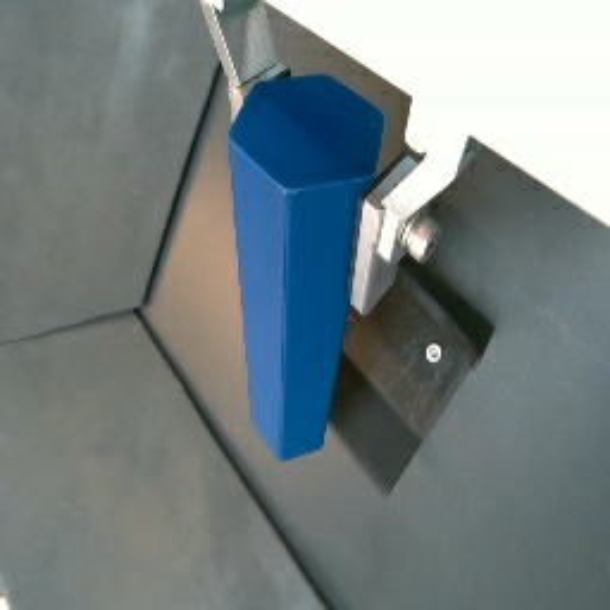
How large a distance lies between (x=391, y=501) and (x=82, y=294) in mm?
361

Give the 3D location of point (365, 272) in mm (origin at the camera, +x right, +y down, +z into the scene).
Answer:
(22, -8, 119)

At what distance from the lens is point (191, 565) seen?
13.12 inches

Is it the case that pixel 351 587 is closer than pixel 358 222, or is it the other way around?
pixel 358 222

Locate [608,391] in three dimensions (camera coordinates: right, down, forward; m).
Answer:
(0.179, 0.038, 0.212)

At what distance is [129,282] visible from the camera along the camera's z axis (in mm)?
413

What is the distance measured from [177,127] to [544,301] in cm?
32.2

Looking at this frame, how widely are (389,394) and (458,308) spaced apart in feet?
0.24

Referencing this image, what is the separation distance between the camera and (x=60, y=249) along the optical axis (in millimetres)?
393

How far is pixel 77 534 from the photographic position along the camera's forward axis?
13.70 inches

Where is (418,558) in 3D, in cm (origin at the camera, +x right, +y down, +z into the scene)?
(9.1, 14.5, 28.1)

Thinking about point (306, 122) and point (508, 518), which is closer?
point (306, 122)

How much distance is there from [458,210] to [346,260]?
0.16 meters

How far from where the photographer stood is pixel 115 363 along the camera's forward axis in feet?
1.36

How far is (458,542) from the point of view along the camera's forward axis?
26.4 cm

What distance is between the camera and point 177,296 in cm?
40.1

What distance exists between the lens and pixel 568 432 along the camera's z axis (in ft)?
0.73

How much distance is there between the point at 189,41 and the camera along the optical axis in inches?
12.95

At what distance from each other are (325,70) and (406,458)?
22.7 cm

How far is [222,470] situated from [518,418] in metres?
0.26

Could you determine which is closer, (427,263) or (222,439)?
(427,263)

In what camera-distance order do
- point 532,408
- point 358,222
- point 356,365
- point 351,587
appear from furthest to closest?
point 351,587 > point 356,365 > point 532,408 > point 358,222

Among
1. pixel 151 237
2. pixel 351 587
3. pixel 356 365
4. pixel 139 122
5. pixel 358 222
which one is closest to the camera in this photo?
pixel 358 222
